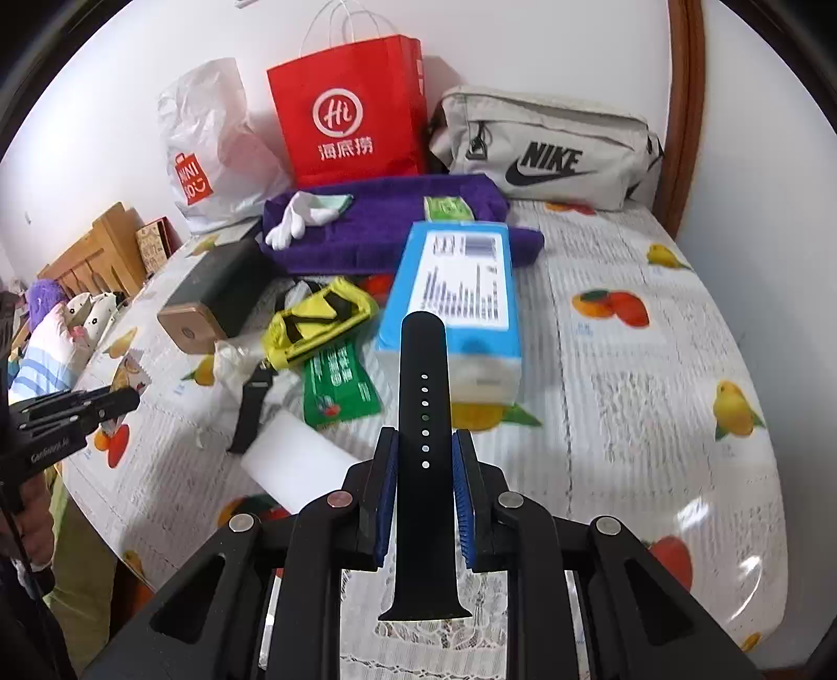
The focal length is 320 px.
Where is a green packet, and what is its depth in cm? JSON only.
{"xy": [338, 387], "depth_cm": 23.8}
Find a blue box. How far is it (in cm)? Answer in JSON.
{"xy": [461, 293], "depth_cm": 21.3}
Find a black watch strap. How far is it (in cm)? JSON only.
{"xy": [423, 356], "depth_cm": 13.8}
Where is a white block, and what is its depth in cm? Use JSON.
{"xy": [298, 461], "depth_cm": 17.1}
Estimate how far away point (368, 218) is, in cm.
41.8
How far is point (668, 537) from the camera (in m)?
0.139
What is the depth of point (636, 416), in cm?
20.0
